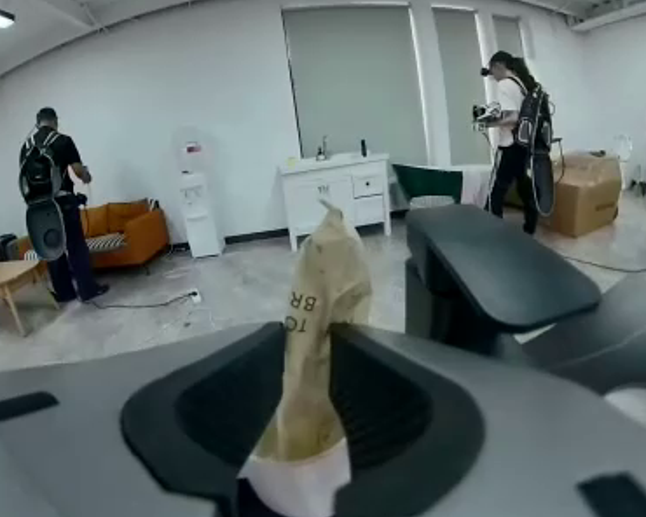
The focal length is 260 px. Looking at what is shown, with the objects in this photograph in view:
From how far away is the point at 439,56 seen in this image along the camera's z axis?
2395 millimetres

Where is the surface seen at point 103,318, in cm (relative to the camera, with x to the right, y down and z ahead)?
(-161.6, 53.4, 164.9)

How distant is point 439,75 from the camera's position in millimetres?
2485

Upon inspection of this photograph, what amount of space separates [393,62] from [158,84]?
2680mm

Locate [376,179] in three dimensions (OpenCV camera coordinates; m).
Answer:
(0.503, -0.724, 2.339)

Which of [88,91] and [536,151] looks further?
[88,91]

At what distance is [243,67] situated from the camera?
216.5 centimetres

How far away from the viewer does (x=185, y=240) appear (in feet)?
9.172

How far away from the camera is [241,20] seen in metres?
1.948

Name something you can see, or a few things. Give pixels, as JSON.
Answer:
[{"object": "wrapped toothbrush", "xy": [315, 318]}]

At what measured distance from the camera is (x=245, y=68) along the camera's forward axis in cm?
217.6

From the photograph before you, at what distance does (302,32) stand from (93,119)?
260.8 cm

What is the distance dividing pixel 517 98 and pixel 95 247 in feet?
12.696

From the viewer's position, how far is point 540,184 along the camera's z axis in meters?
1.621

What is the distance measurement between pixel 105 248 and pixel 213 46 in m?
2.354

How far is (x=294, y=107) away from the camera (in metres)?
2.417

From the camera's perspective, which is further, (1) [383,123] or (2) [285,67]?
(1) [383,123]

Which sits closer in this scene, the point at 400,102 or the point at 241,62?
the point at 241,62
